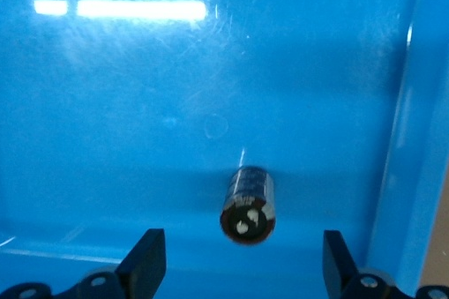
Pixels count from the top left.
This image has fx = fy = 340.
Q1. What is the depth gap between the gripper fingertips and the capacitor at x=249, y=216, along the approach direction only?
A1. 2.1 centimetres.

